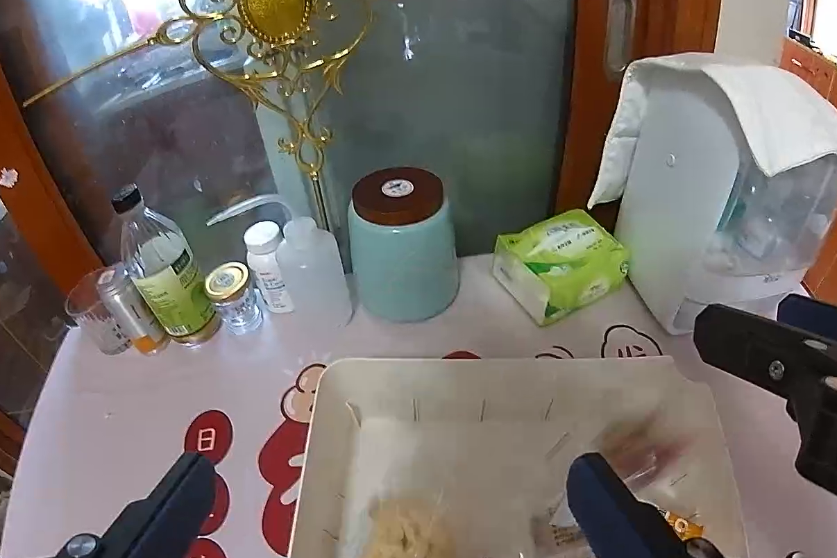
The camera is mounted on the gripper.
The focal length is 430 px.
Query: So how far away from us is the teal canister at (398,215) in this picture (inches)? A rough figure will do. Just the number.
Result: 14
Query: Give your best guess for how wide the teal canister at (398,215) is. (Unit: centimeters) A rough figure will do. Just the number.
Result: 10
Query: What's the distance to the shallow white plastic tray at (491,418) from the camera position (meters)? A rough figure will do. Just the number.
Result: 0.37
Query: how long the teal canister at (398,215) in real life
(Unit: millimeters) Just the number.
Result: 159
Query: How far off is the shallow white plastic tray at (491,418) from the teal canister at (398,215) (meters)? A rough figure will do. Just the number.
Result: 0.20
